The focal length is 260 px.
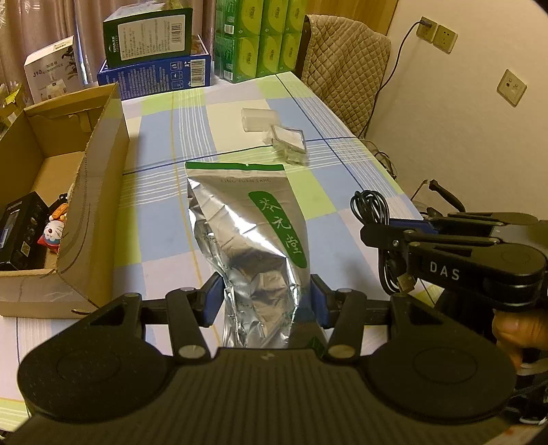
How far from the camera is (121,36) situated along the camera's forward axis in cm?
37.8

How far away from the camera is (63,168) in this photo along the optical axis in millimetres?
360

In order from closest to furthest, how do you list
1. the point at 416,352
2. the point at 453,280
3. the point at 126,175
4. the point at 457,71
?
the point at 416,352
the point at 453,280
the point at 126,175
the point at 457,71

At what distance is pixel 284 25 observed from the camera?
0.550 metres

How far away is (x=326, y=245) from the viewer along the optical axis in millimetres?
349

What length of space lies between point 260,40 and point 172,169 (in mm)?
427

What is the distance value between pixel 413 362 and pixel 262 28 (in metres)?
0.698

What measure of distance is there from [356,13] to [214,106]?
678 mm

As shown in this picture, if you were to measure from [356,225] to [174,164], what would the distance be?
312 mm

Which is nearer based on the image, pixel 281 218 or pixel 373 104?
pixel 281 218

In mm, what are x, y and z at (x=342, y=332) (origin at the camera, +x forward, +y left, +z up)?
(69, -23, -35)

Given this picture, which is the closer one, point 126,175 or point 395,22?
point 126,175

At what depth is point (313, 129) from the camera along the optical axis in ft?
1.705

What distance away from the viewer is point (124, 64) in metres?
0.437

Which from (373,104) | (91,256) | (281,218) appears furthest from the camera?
(373,104)

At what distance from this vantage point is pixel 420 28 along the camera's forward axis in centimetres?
61.7

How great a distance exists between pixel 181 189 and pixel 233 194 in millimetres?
250

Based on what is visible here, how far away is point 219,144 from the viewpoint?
0.449 metres

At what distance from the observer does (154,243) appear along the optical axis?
0.315m

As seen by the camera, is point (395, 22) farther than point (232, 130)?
Yes

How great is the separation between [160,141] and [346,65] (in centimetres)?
73.2

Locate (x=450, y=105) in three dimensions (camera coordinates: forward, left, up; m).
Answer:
(0.651, -0.633, 0.384)

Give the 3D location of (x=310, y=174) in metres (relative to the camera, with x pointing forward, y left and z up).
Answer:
(0.435, -0.074, 0.074)
